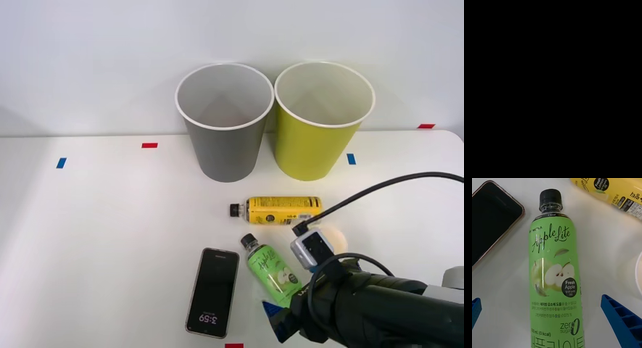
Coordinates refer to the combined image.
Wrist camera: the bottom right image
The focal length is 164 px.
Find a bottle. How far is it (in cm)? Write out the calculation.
Pixel: (554, 286)
Opposite edges: (529, 277), (579, 275)
Apparent span = sqrt((579 - 529)^2 + (277 - 275)^2) = 50 px
Actual span: about 5.9 cm
Depth = focal length * actual span / apparent span = 164 * 5.9 / 50 = 19.4 cm
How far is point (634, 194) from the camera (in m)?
0.20
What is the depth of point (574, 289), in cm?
18.2
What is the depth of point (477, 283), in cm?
25.4
